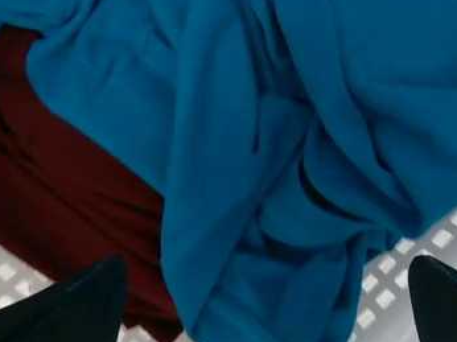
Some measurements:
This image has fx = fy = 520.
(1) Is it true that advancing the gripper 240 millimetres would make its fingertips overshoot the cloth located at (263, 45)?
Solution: yep
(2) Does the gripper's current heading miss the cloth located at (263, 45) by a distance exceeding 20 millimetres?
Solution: nope
